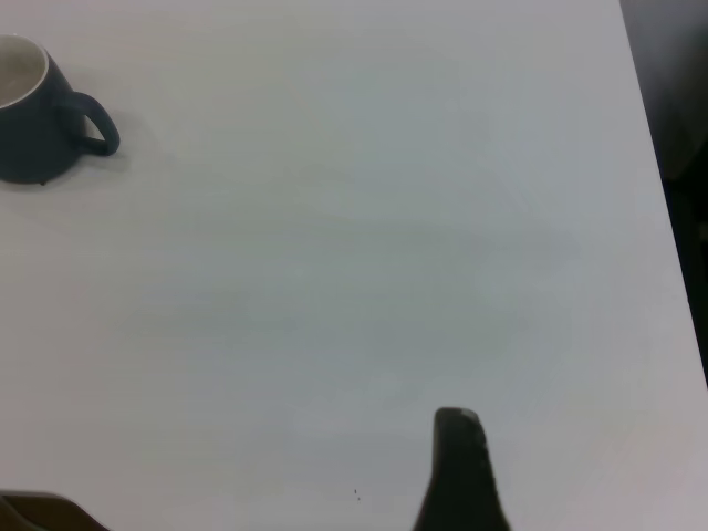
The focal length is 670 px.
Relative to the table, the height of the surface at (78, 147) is 21 millimeters.
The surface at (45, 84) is 94 millimeters above the table.
